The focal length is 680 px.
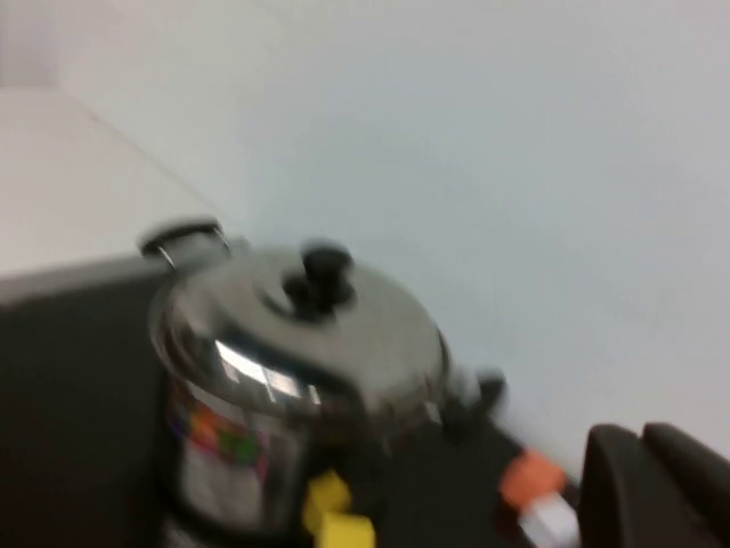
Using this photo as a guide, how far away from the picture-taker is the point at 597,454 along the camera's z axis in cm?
10.8

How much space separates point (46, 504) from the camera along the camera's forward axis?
42.4 cm

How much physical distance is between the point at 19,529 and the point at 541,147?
454 mm

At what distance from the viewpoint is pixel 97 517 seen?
426 millimetres

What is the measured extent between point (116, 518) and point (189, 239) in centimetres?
33.2

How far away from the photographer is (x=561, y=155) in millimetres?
545

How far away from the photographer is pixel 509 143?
0.572m

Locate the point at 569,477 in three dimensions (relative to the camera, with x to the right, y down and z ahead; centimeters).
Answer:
(18.8, 17.2, 60.7)

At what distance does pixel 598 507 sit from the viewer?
0.107 meters

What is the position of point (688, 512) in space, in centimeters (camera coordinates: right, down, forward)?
(4.3, 3.0, 8.9)

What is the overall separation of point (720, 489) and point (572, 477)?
0.557 m

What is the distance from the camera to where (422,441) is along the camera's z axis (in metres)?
0.573

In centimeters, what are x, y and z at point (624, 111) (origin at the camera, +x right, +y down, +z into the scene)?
(19.8, -12.5, 50.8)

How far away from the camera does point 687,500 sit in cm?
9.3

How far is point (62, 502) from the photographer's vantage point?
1.402 ft
